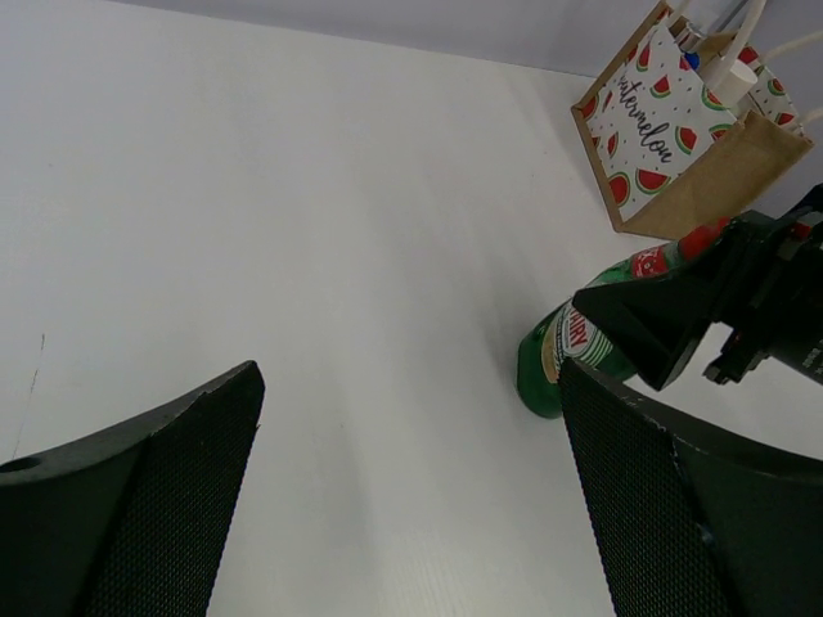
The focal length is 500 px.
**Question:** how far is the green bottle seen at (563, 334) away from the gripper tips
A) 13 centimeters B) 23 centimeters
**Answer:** B) 23 centimeters

